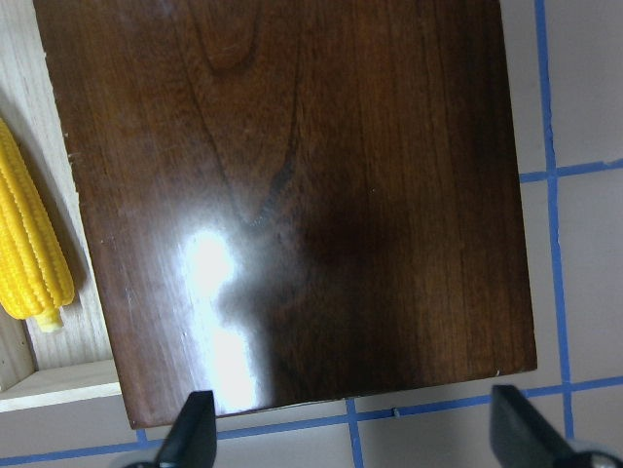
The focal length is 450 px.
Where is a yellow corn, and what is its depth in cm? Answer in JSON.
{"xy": [29, 245], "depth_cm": 42.3}
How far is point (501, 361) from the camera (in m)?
0.280
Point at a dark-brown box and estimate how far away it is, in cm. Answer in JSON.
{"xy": [293, 195], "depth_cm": 26.7}
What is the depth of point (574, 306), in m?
0.491
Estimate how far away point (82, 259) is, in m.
0.497
